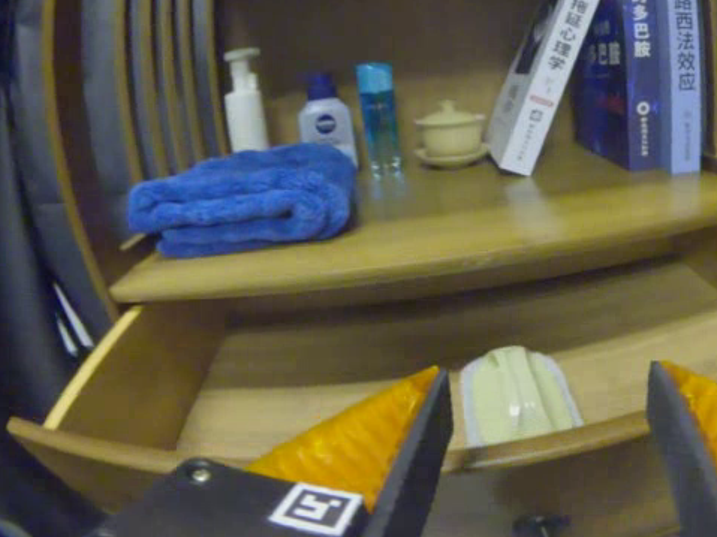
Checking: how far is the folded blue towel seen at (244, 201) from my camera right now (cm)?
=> 36 centimetres
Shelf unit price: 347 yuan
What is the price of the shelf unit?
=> The shelf unit costs 347 yuan.
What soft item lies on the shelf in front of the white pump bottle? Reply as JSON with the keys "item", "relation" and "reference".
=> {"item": "folded blue towel", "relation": "in front of", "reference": "white pump bottle"}
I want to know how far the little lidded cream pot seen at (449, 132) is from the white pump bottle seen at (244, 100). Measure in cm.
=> 24 centimetres
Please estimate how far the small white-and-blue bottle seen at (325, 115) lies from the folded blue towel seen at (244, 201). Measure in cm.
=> 23 centimetres
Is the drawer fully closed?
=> No, the drawer is pulled open.
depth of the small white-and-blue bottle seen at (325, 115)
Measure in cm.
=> 54 centimetres
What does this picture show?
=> A gripper with orange pads reaches toward an open wooden drawer holding a pale item, below a shelf with a towel, bottles, a lidded cup and books.
